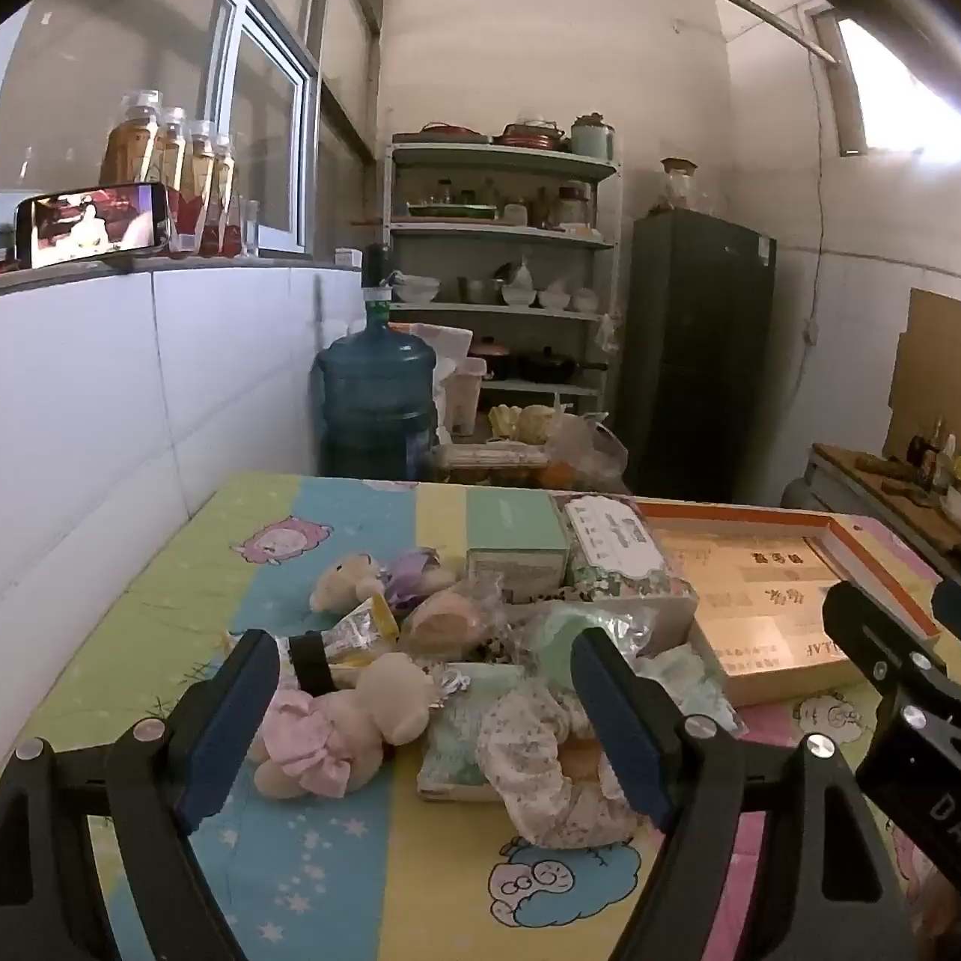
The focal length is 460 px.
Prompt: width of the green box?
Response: 6.5cm

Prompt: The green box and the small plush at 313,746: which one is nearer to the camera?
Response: The small plush

